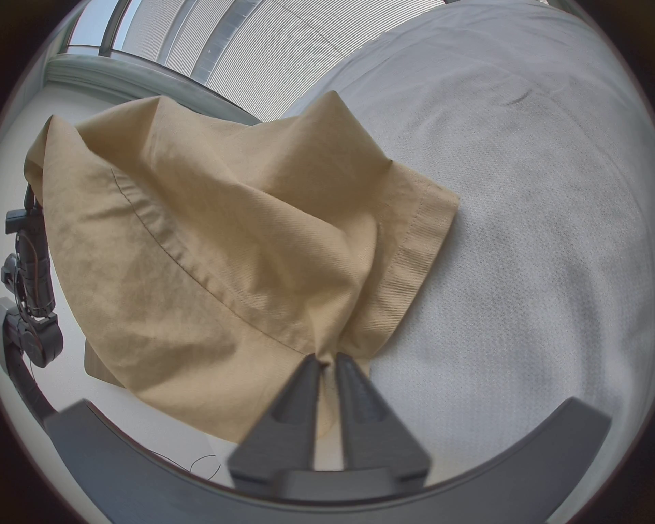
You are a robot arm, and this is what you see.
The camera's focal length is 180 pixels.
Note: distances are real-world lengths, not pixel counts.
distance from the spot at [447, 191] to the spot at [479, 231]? 0.028m
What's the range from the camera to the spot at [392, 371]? 0.083m
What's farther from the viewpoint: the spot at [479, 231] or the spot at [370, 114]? The spot at [370, 114]
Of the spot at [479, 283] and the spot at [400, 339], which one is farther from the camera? The spot at [400, 339]
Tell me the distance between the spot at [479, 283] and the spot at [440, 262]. 0.023m
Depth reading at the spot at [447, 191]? 0.082m
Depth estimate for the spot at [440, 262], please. 0.084m
